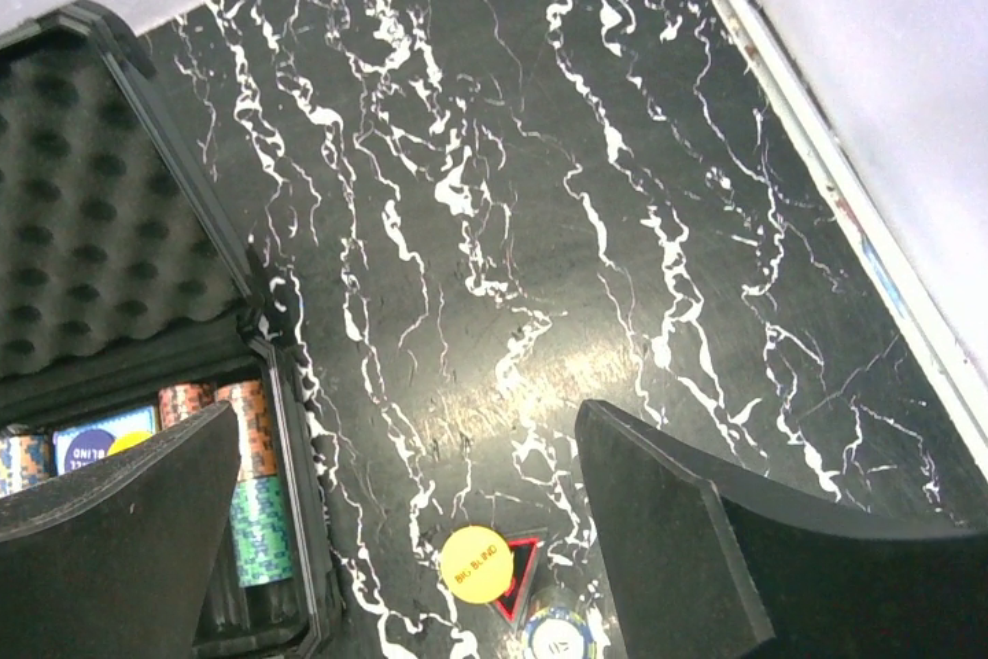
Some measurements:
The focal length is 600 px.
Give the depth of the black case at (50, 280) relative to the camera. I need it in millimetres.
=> Approximately 415 millimetres
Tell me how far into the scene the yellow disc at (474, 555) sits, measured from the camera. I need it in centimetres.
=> Approximately 39.3 centimetres
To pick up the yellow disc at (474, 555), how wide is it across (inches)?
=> Approximately 1.9 inches
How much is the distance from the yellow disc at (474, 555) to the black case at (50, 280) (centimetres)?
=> Approximately 34.9 centimetres
